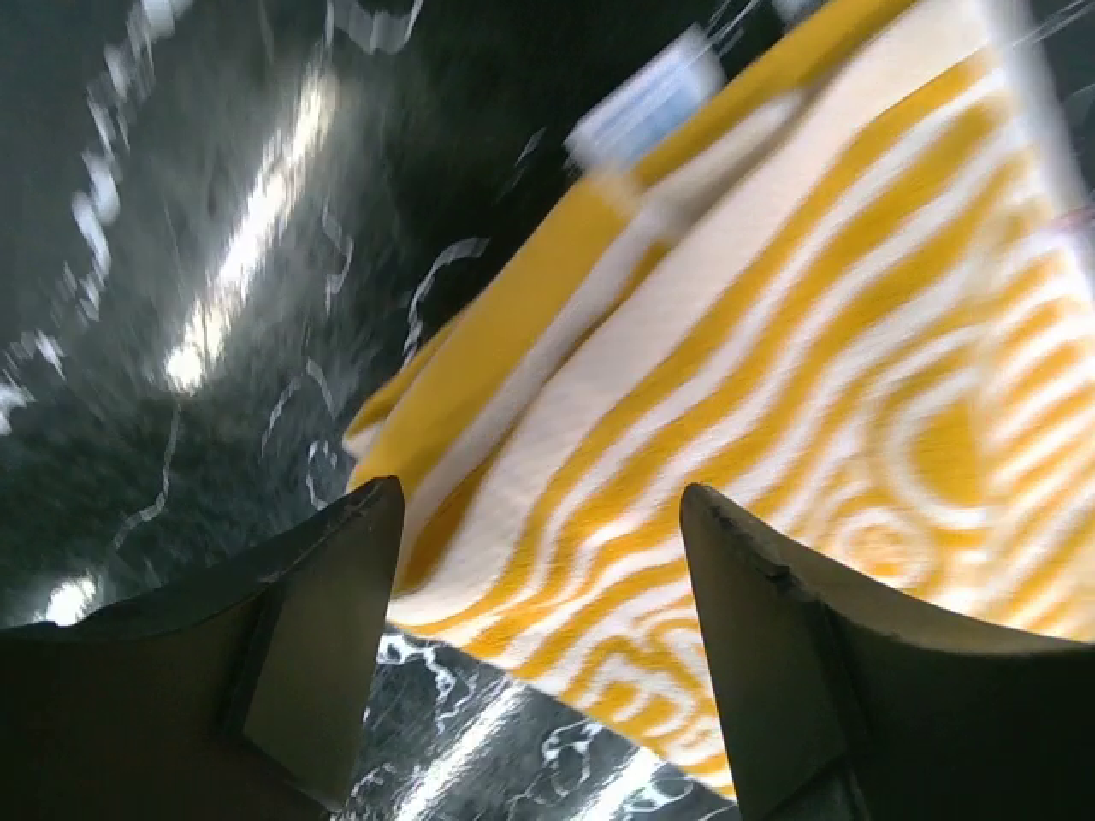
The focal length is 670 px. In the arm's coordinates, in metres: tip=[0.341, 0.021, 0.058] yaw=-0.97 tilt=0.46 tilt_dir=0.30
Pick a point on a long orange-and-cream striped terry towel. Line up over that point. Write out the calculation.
Long orange-and-cream striped terry towel: pixel (823, 315)
Going straight down, the gripper lands at: (534, 476)
Gap right in the picture: about 0.076 m
Gap up in the picture: about 0.034 m
Picture right, in the arm's axes = (cos(yaw), sin(yaw)) = (cos(-0.97), sin(-0.97)) = (0.565, -0.825)
Picture up, in the arm's axes = (-sin(yaw), cos(yaw)) = (0.825, 0.565)
Move = gap right * picture right + gap up * picture up = 0.076 * (0.565, -0.825) + 0.034 * (0.825, 0.565) = (0.071, -0.043) m
Target = tip + move = (0.341, 0.021) + (0.071, -0.043) = (0.412, -0.022) m
Distance to move = sqrt(0.071^2 + (-0.043)^2) = 0.083 m
Lined up to begin with (within 0.02 m)? 0.083 >= 0.02, so no
